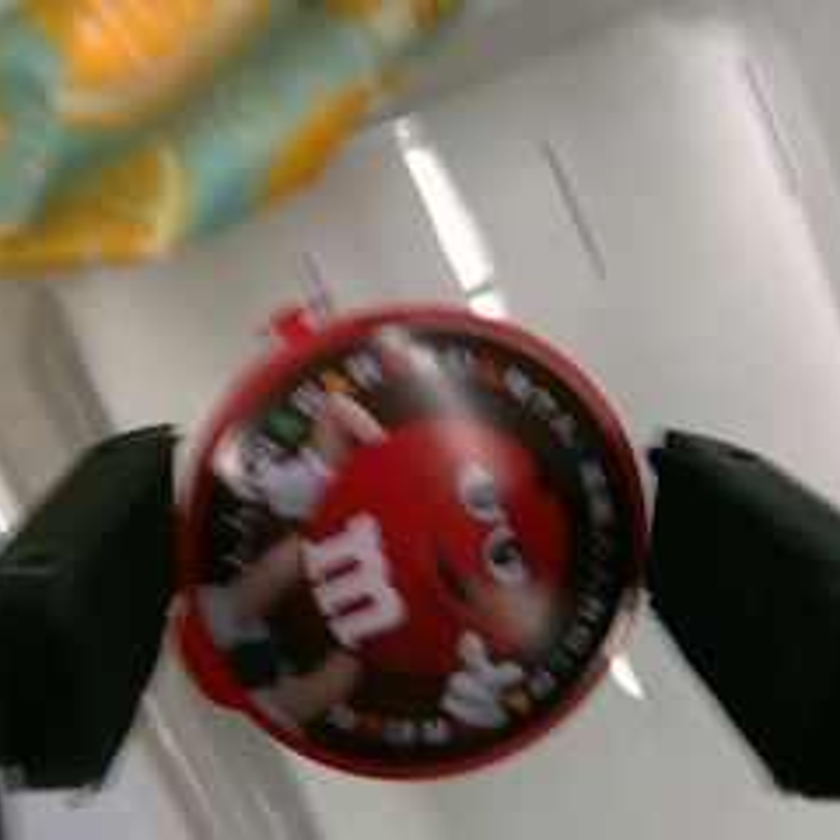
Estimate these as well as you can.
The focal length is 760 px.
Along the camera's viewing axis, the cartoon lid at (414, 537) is 9.9 cm out.
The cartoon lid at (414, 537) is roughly 5.1 cm across.
